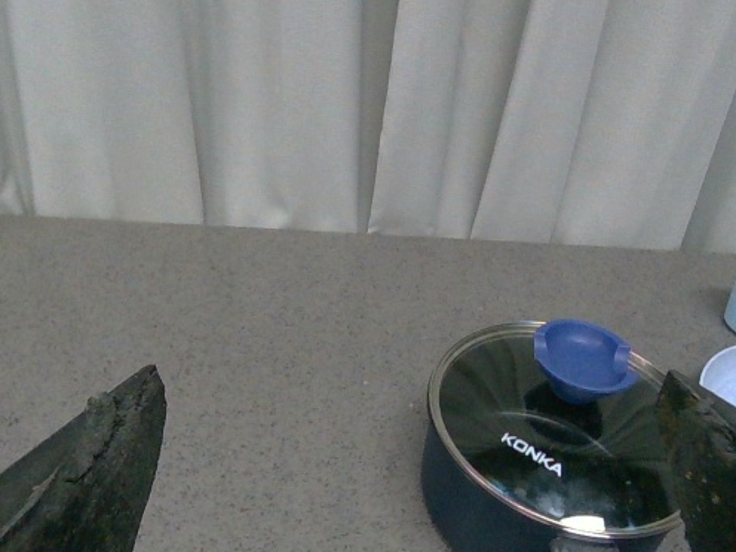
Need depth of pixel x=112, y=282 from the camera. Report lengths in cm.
59.6 cm.
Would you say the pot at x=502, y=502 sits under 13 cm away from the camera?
Nope.
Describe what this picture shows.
A dark pot with a see-through cover and a blue knob sits on a speckled grey surface in front of pale curtains, with dark gripper fingers at the lower edges.
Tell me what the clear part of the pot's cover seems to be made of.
It seems to be made of glass.
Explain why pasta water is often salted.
Salting the water seasons the pasta as it cooks.
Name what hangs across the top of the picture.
It is a pale grey or white curtain.
